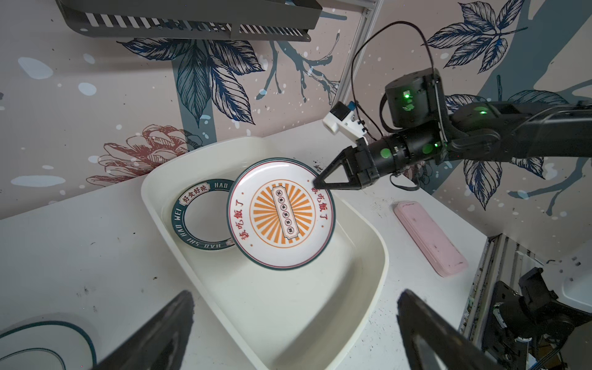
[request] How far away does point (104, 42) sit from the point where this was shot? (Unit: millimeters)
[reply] Approximately 363 millimeters.
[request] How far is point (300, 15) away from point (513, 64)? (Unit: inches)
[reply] Close to 21.9 inches.
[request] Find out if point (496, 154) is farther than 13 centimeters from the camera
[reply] yep
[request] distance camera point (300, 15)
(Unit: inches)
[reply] Looks like 15.7 inches.
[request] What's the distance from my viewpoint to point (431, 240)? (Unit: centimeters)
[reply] It's roughly 54.6 centimeters from the lens.
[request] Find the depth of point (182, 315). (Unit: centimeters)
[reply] The camera is 8.6 centimeters from point (182, 315).
